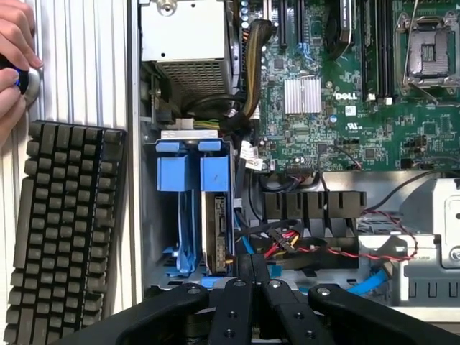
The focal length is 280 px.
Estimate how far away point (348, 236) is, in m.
0.27
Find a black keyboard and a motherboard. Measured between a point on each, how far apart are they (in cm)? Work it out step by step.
Black keyboard: pixel (70, 205), depth ~ 35.2 cm
Motherboard: pixel (361, 80), depth ~ 34.9 cm
Gap across the image ~ 39.5 cm
Depth gap = 35.2 - 34.9 = 0.3 cm
Straight-line distance = sqrt(gap across the image**2 + depth gap**2) = sqrt(39.5**2 + 0.3**2) = 39.5 cm
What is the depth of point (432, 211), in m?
0.27
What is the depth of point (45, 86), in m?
0.39
